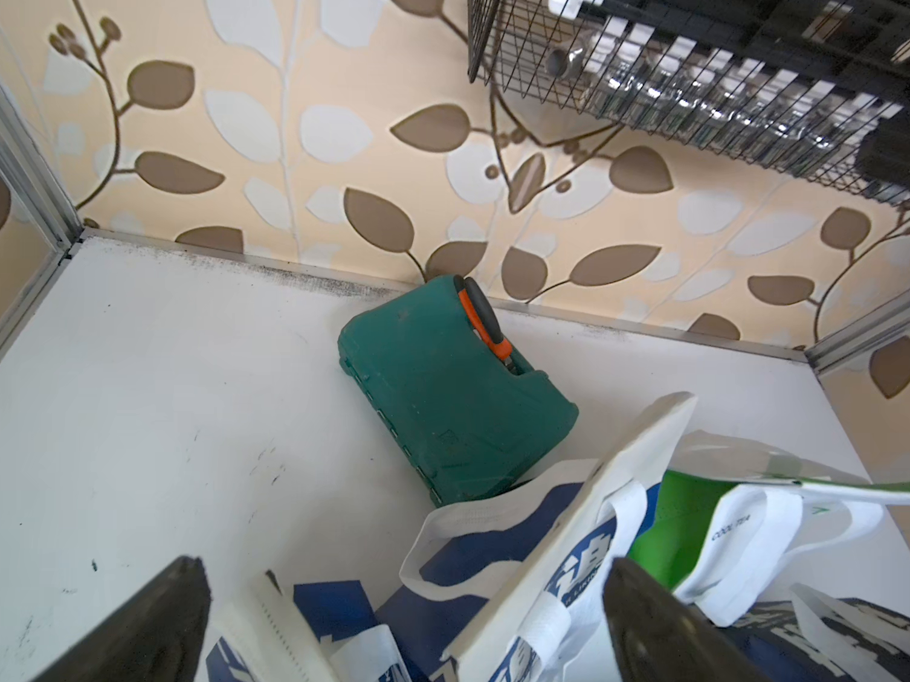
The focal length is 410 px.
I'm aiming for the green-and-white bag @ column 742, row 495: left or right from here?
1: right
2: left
1
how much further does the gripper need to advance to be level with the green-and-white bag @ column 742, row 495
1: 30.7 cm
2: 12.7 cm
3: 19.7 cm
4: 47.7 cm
2
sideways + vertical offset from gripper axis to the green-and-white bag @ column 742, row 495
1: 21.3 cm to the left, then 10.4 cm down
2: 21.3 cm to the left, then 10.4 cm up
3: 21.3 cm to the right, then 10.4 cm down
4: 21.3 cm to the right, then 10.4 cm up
3
